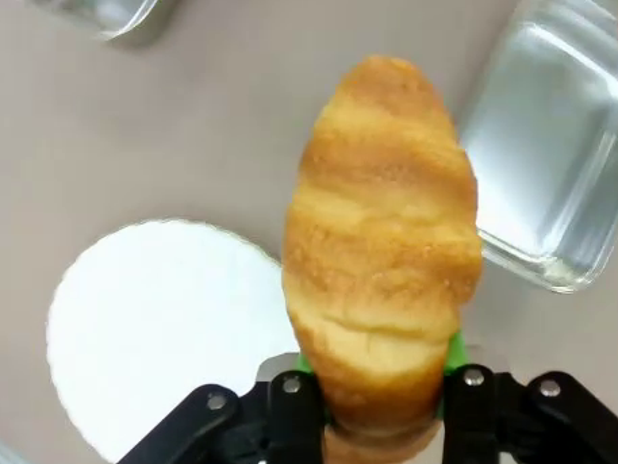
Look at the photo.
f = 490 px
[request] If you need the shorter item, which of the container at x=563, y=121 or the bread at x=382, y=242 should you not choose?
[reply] the container
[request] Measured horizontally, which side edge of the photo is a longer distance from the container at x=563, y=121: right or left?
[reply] left
